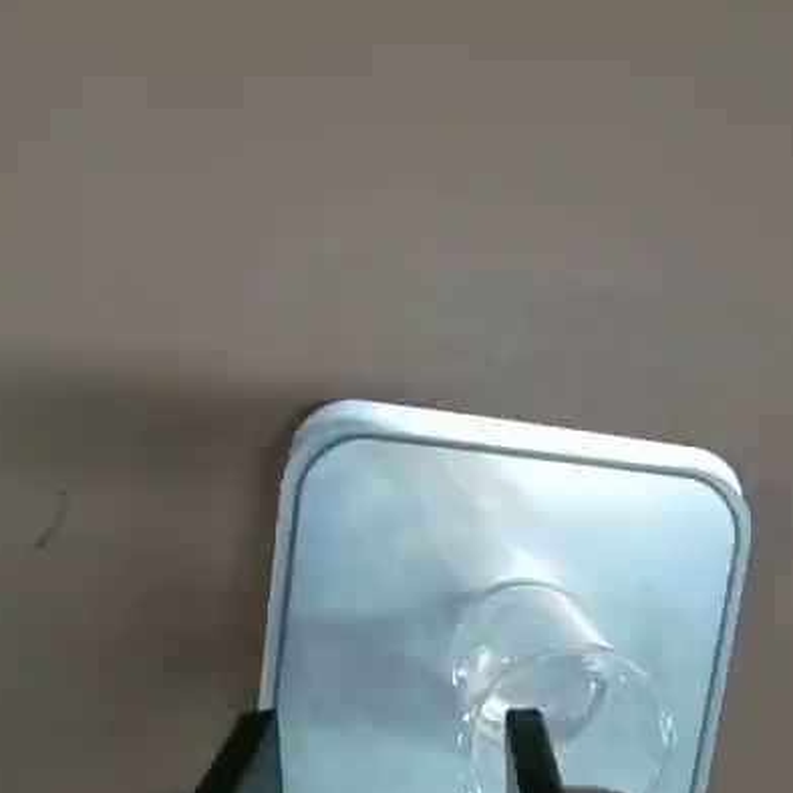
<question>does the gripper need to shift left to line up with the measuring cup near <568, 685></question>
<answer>Nope</answer>
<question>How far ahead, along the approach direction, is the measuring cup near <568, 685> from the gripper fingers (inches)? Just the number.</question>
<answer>2.0</answer>
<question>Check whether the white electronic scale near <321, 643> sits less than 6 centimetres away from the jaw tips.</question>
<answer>Nope</answer>
